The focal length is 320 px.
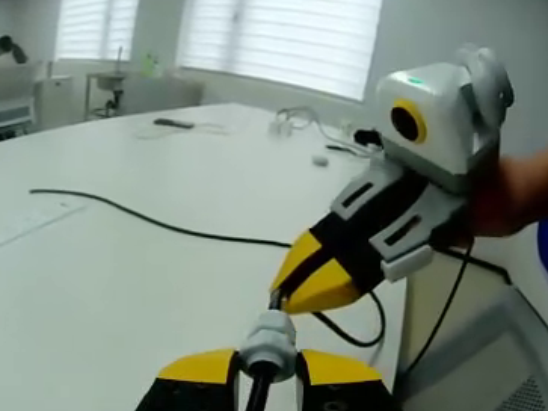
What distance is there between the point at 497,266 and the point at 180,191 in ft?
8.430

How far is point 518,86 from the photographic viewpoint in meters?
1.634

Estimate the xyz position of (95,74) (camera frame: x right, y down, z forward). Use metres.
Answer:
(-1.859, -1.377, 2.780)

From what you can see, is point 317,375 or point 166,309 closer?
point 317,375

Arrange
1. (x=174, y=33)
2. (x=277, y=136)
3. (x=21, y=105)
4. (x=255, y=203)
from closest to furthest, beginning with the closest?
(x=255, y=203), (x=277, y=136), (x=21, y=105), (x=174, y=33)

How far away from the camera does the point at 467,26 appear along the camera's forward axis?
1.674 metres

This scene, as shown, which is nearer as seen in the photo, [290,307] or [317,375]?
[317,375]

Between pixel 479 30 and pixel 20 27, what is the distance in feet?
22.804

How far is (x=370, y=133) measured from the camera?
1528 millimetres

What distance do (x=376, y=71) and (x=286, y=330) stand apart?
7.646ft

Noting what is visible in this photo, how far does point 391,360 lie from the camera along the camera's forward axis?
34.3 centimetres

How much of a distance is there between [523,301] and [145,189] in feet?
2.227

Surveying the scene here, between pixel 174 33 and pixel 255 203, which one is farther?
pixel 174 33

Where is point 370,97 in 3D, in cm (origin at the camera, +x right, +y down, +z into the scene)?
(71.0, -79.1, 218.0)

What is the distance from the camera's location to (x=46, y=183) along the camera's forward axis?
0.581 m

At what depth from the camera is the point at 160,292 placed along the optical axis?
15.18 inches

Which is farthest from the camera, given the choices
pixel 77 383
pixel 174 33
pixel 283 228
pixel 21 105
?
pixel 174 33

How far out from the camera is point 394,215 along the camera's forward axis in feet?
0.719

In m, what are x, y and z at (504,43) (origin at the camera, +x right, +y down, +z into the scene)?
(1.615, -1.130, 1.581)

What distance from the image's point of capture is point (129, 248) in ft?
1.489

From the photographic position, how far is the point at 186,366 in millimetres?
92

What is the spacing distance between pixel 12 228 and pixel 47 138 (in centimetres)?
60.7

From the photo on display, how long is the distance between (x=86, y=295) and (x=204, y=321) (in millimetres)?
156
